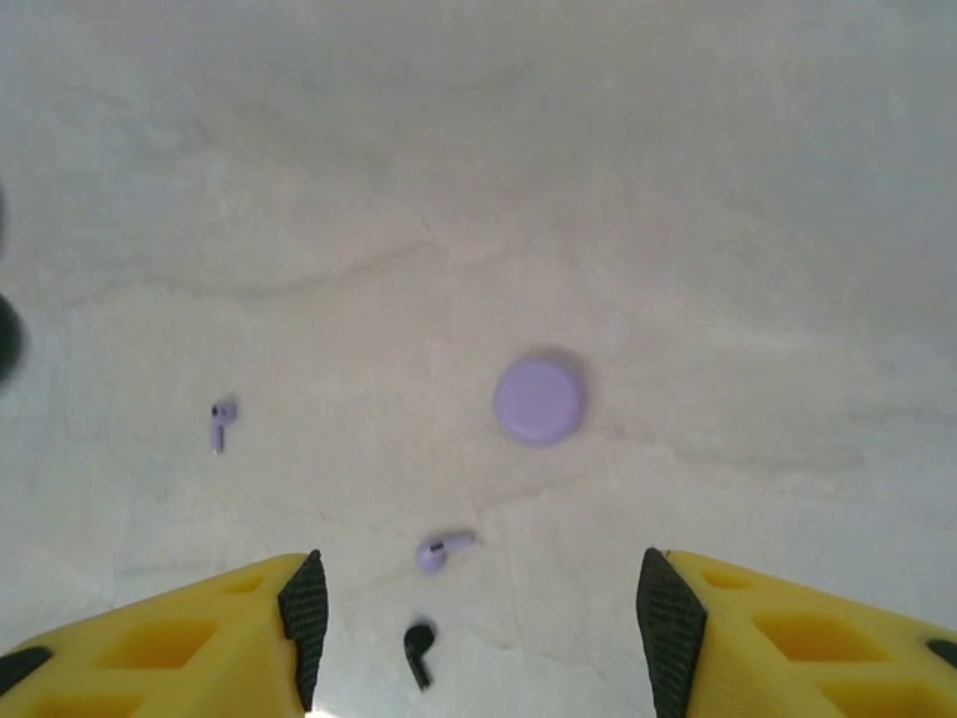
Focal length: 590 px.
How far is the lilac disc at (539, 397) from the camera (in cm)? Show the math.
Real span ≈ 5.1 cm
Edge pixels: (494, 397), (586, 397)
Span in pixels = 586 − 494 = 92 px
Distance = focal length × real span ÷ span in pixels = 590 × 5.1 ÷ 92 = 32.7 cm
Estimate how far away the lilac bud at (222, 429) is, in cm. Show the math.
Real span ≈ 3.4 cm
Edge pixels: (220, 452), (225, 399)
Span in pixels = √((225 − 220)² + (452 − 399)²) = 53 px
Distance = focal length × real span ÷ span in pixels = 590 × 3.4 ÷ 53 = 37.8 cm
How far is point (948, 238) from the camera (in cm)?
31.8
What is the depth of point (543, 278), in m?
0.359
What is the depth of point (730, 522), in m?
0.303
